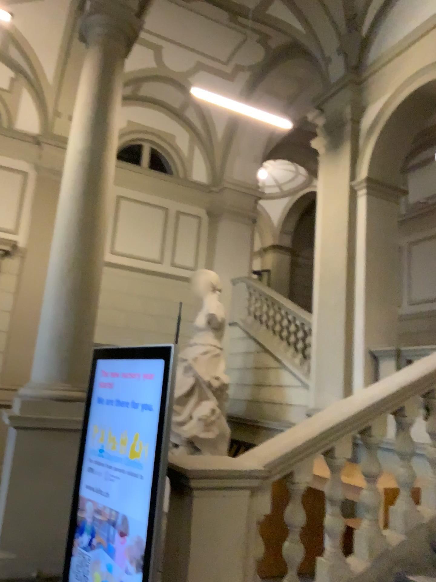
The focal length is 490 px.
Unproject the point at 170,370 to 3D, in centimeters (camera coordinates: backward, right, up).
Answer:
(-216, -21, -36)

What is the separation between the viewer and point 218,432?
105 inches

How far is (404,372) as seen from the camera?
3.09 m

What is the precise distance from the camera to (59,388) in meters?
4.47

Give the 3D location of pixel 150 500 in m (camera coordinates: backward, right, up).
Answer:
(-2.06, -0.29, -0.89)

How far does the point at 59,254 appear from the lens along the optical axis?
15.5 feet

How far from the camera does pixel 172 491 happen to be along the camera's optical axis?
2.29 metres

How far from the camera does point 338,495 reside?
275 centimetres

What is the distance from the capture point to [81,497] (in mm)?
2504

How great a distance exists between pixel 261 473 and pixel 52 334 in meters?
2.81

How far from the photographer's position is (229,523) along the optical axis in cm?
232

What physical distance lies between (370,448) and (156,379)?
57.7 inches

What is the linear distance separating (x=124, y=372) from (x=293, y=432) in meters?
0.95

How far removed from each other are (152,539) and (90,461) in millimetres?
645

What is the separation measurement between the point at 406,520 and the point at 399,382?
2.81ft

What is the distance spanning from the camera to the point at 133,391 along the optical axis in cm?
232

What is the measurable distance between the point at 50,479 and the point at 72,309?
1550 mm

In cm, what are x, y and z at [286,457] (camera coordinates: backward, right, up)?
(-254, 35, -87)
